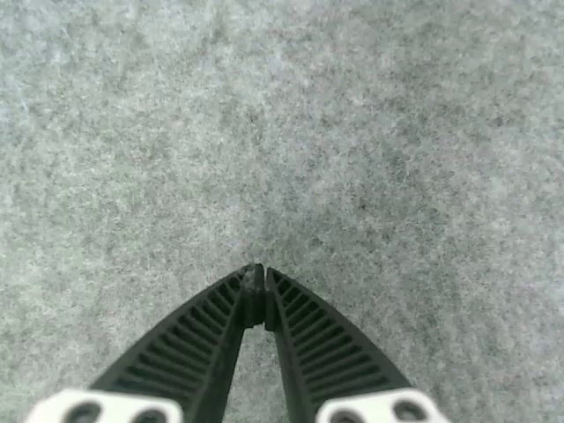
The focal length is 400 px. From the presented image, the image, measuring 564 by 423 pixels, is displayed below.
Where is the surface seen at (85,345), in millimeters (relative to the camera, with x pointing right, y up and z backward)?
(-70, -46, -136)

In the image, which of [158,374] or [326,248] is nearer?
[158,374]

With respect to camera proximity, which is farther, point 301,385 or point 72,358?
point 72,358

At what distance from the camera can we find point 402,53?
0.470 ft

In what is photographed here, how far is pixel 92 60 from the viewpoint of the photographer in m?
0.15

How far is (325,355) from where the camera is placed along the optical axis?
0.09m

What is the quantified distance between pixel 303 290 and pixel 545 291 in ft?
0.28

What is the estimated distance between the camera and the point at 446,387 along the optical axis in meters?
0.13

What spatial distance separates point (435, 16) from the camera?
0.14m

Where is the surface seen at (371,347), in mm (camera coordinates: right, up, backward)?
(19, -31, -92)

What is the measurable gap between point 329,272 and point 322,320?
3.5 cm

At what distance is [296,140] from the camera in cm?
14.1

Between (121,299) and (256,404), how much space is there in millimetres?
58

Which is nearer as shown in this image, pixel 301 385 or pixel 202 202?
pixel 301 385

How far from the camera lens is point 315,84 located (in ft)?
0.47

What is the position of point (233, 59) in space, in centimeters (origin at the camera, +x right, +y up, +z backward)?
(-2.0, 5.5, -14.5)

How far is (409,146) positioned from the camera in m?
0.14

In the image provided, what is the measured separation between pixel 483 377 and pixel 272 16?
0.14 m

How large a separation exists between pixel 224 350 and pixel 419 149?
94 millimetres

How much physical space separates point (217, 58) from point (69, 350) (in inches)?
4.51

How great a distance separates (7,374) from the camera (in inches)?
5.37
